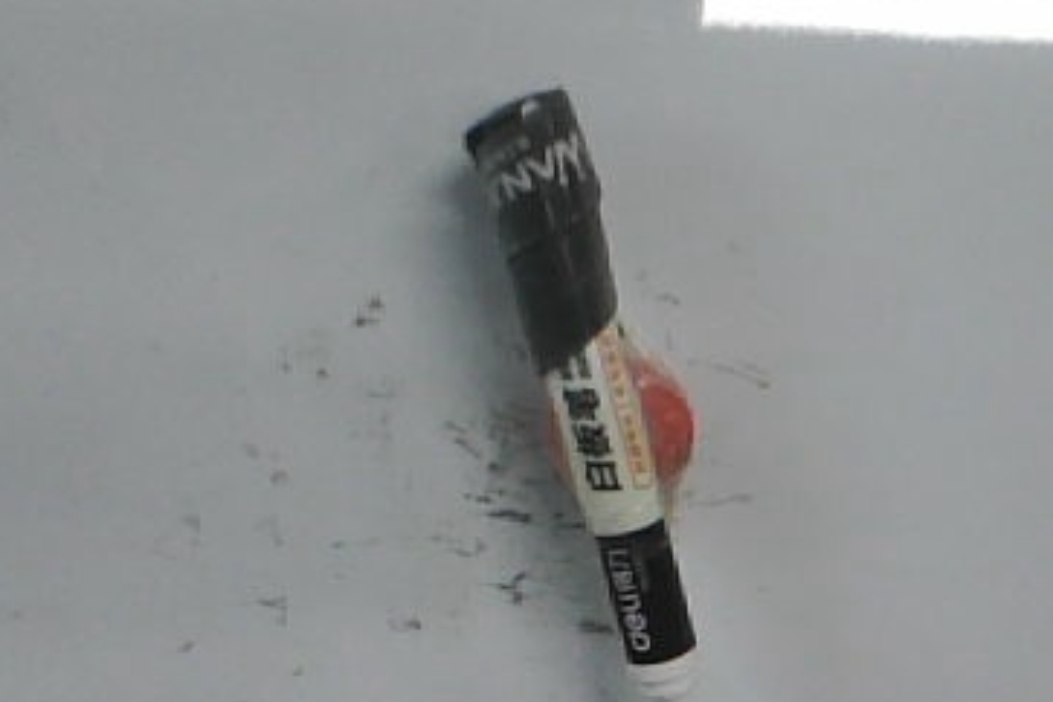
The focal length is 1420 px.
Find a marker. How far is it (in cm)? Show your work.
Pixel: (532, 155)
Opposite edges: (513, 103), (692, 679)
Span in the image = √((692 - 513)² + (679 - 103)²) = 603 px
Physical span ≈ 11.2 cm
Depth = focal length · physical span / span in the image = 1420 · 11.2 / 603 = 26.4 cm
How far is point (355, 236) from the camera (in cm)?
27.5
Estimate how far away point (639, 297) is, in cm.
28.0
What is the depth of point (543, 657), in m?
0.305
